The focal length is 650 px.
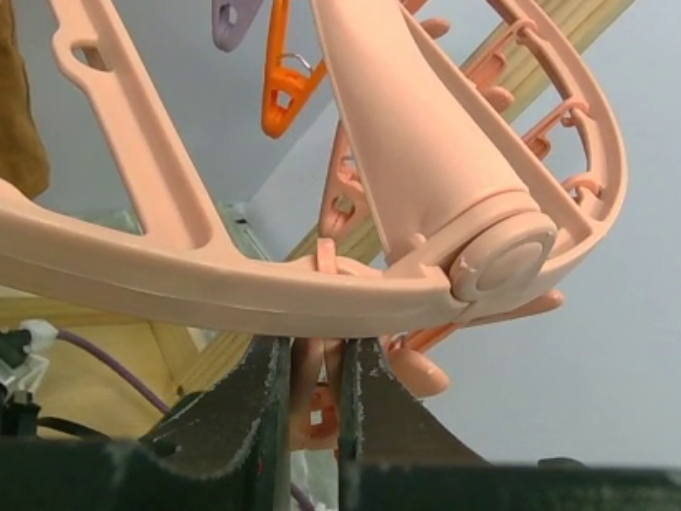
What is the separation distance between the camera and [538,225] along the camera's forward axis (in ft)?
0.367

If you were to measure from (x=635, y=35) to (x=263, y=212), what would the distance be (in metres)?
0.521

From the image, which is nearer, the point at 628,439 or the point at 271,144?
the point at 628,439

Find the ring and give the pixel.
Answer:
(159, 275)

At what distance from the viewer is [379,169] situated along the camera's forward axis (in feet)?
0.412

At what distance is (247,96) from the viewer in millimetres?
737

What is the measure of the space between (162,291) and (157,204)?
19 millimetres

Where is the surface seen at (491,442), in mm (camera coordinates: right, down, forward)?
(186, 230, 792)

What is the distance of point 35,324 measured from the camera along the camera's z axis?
493mm

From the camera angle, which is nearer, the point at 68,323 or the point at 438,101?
the point at 438,101

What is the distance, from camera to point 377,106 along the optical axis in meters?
0.125

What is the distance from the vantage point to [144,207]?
10.5 cm

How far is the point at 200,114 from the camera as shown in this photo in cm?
71.2

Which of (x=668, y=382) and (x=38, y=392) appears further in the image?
(x=668, y=382)

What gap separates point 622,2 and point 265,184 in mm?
626

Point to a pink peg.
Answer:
[311, 386]

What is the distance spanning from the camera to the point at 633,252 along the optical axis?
678 mm

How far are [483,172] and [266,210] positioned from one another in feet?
2.678

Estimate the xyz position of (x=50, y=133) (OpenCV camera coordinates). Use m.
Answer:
(-0.261, -0.110, 0.586)
